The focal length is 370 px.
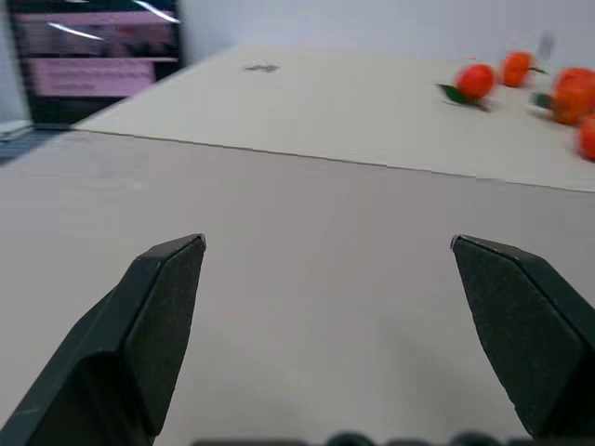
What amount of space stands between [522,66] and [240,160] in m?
0.449

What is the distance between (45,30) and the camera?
0.767m

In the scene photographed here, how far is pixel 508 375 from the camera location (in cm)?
7.9

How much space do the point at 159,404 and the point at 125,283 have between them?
2.4cm

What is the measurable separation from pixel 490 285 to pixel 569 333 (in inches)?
0.94

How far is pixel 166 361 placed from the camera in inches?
2.92

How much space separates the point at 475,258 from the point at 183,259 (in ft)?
0.235

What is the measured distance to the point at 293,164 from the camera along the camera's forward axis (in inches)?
11.27

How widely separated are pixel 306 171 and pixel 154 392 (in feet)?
0.734

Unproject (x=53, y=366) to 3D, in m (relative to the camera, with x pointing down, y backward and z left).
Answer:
(0.022, -0.057, 0.039)

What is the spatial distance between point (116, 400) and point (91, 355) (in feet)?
0.035

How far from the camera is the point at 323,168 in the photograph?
0.925 ft

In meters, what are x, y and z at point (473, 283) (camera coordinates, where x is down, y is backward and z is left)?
(0.015, -0.093, -0.045)

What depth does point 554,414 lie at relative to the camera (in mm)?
65

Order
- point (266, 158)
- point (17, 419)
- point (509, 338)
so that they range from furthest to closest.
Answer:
point (266, 158)
point (509, 338)
point (17, 419)

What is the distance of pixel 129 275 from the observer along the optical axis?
71mm

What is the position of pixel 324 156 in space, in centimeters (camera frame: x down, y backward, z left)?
(-5.6, -29.9, -2.2)

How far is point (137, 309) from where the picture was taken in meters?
0.063

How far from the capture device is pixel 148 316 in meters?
0.065

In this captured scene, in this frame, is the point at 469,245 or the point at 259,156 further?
the point at 259,156

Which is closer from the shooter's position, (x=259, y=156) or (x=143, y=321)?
(x=143, y=321)

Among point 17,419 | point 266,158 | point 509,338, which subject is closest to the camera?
point 17,419

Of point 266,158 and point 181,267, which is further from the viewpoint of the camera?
point 266,158
